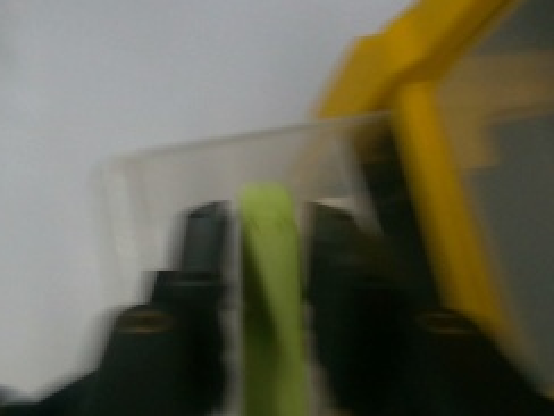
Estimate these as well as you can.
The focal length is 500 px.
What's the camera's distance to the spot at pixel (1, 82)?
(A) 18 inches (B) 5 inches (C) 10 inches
C
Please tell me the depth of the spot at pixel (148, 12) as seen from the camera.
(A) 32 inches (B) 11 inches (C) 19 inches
B
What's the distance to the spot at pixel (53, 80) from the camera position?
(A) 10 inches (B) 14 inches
A
